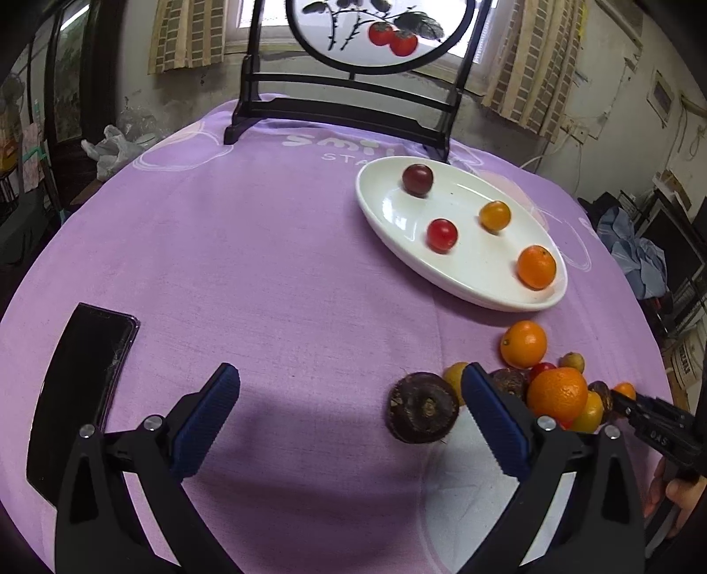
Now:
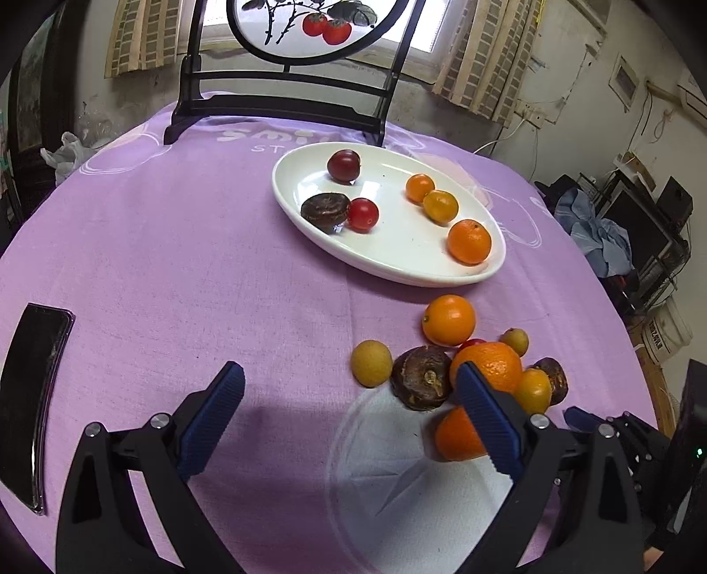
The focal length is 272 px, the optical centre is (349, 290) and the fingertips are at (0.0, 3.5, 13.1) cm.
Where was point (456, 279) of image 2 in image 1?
[529, 305]
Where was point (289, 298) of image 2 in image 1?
[382, 318]
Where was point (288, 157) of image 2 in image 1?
[367, 170]
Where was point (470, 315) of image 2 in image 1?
[543, 341]
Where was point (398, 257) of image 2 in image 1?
[478, 280]
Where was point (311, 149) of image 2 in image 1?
[387, 162]
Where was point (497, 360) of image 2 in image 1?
[572, 385]
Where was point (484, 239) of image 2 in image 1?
[551, 265]
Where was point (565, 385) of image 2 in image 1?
[611, 406]
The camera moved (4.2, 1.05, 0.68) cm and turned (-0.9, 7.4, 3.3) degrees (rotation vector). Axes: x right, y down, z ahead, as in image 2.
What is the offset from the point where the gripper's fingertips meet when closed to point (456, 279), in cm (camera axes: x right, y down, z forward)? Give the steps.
Same point in image 1: (529, 305)
Lens distortion: too large to triangulate
Depth by eye ≈ 19.0 cm
Right of the camera ≈ 7.9 cm
Down from the camera ≈ -0.8 cm
Offset = (right, down, depth) − fingertips = (7.9, -0.8, 19.0) − (0.0, 3.5, 13.1) = (7.9, -4.3, 5.9) cm
Would closing now pinch that exact spot? no
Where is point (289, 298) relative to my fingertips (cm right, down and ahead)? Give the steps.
Same point in image 1: (382, 318)
Lens distortion: small
With the camera's turn undone = (382, 318) rotated by (0.9, -7.4, -3.3) degrees = (348, 313)
Parallax in x = 348 − 289 = 59 px
Pixels from centre = 348 − 349 = -1 px
Depth = (focal length × move right − pixels from centre × move ahead) / parallax = (272 × 4.2 − (-1) × 0.68) / 59 = (1142.4 − (-0.68)) / 59 = 1143.08 / 59 = 19.4 cm
Right of the camera = (x − centre x) × depth / focal length = (289 − 349) × 19.4 / 272 = -4.3 cm
Down from the camera = (y − centre y) × depth / focal length = (298 − 290) × 19.4 / 272 = 0.6 cm
Offset = (right, down, depth) − fingertips = (-4.3, 0.6, 19.4) − (0.0, 3.5, 13.1) = (-4.3, -2.9, 6.3) cm
Would closing now pinch that exact spot? no
